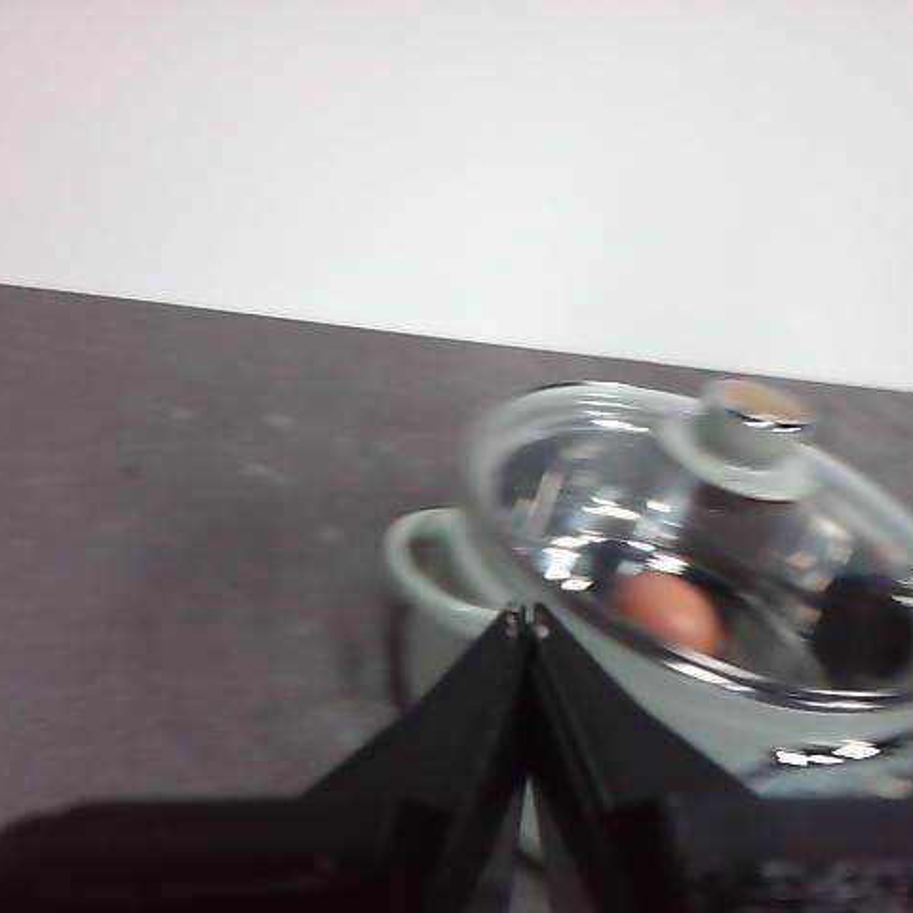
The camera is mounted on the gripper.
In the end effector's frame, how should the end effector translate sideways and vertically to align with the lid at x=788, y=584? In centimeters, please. 14.1 cm right, 15.5 cm down
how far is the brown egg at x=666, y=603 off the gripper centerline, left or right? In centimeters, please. 6.7 cm right
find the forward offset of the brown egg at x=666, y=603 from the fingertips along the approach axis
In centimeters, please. roughly 24.5 cm
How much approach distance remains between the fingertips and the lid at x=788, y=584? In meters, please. roughly 0.297 m
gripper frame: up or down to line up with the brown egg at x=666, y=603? down
